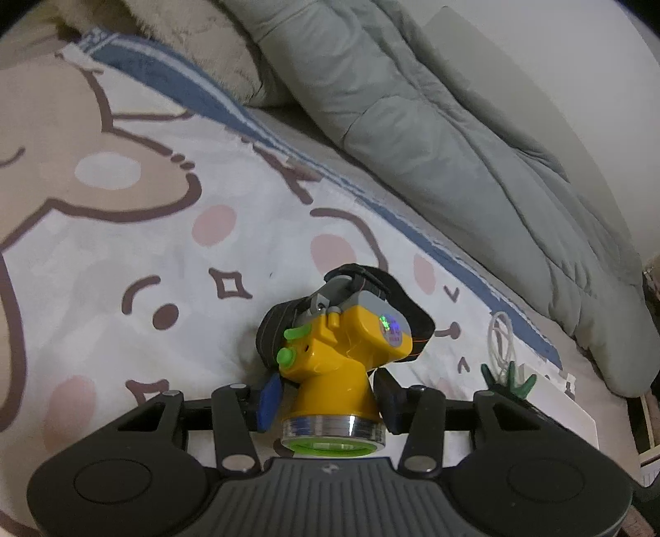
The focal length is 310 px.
For the log: distance between the headlamp at (342, 359) and the bedsheet at (165, 248)? No need to be exact. Say it as you would aloud.
one hundred forty-nine millimetres

hey which is further back, the bedsheet at (165, 248) or the surface at (206, 175)
the surface at (206, 175)

What's the z-distance of the headlamp at (342, 359) from the camera? No need to be exact. Say it as you would aloud.
one hundred thirty-three millimetres

How far is the surface at (301, 43) from where the picture was taken? No need to be exact. Say it as you would aloud.
three hundred millimetres

Say which is more distant from the camera: the surface at (460, 128) or the surface at (127, 384).
the surface at (460, 128)

Would you say the surface at (276, 125) is behind the surface at (93, 376), depth-wise, from the camera's view? Write 1 for yes and 0 for no.
1

